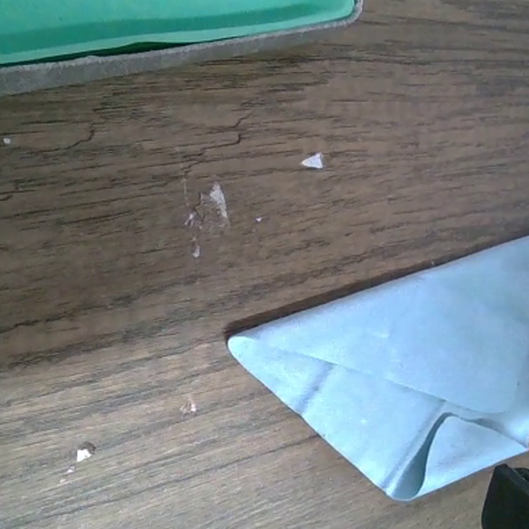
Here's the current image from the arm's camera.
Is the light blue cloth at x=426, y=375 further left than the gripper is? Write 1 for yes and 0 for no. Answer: 0
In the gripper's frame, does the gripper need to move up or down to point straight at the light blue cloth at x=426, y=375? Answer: down
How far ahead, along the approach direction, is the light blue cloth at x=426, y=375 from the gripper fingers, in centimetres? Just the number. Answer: 10.0
